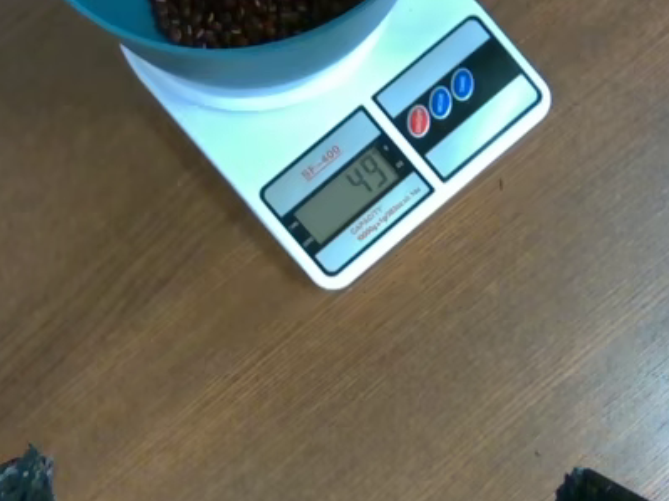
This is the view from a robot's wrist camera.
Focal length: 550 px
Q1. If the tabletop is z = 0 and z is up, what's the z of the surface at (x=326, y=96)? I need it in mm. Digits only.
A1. 24

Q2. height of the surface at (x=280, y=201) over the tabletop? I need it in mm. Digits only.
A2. 21

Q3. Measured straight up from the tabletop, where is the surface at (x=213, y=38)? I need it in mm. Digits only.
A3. 43

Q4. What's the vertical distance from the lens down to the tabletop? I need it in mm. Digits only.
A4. 279

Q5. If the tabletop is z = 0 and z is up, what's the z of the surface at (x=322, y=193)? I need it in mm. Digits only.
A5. 20

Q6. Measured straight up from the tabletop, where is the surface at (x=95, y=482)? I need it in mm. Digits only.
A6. 0

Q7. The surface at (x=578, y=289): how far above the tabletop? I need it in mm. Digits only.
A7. 0

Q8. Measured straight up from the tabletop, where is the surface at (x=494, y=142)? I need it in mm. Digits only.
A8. 16

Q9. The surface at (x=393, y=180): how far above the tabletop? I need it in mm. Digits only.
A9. 18

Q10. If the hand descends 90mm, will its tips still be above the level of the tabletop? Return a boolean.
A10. True

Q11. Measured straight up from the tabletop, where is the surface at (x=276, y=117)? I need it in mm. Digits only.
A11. 24

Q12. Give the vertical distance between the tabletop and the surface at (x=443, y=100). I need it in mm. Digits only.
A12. 20

